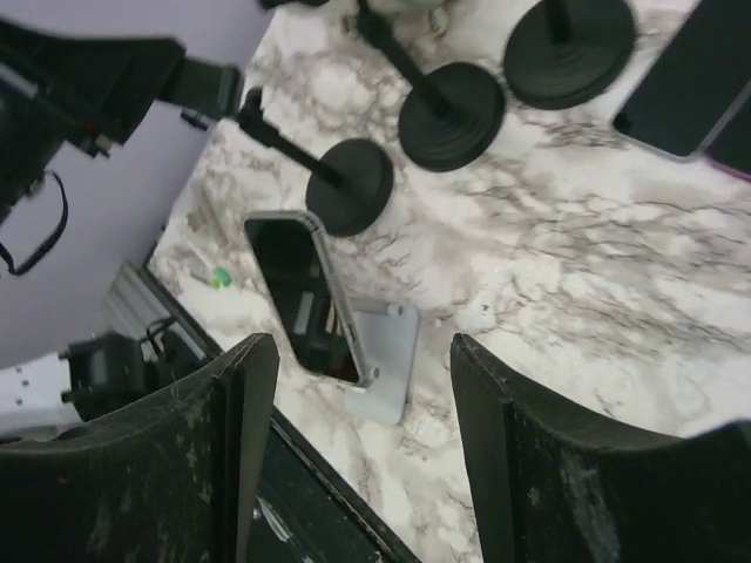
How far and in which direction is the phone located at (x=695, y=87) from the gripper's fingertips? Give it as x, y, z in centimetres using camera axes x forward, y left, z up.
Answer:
(18.8, -24.0, 16.6)
